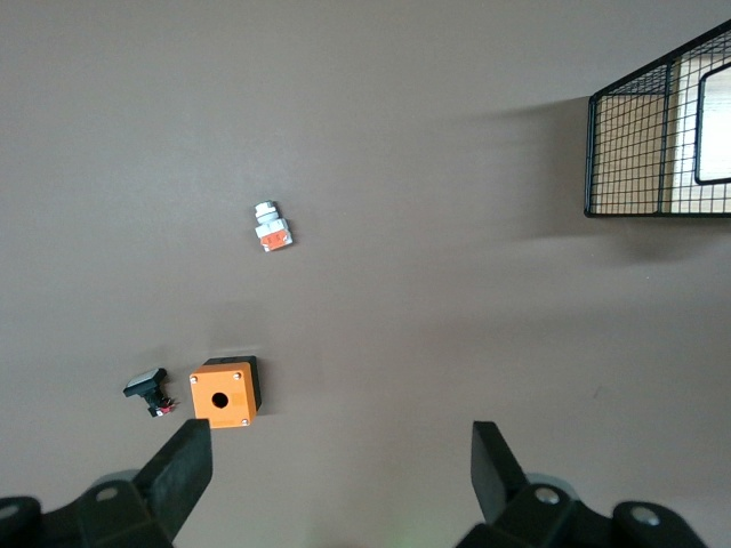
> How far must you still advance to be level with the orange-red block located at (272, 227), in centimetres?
42.1 cm.
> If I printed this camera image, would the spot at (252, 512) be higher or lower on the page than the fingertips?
In the camera image, the spot at (252, 512) appears lower than the fingertips.
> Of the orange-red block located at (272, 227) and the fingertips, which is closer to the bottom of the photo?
The fingertips are nearer the bottom of the photo than the orange-red block located at (272, 227).
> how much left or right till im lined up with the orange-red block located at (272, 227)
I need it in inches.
4.6 in left, more or less.
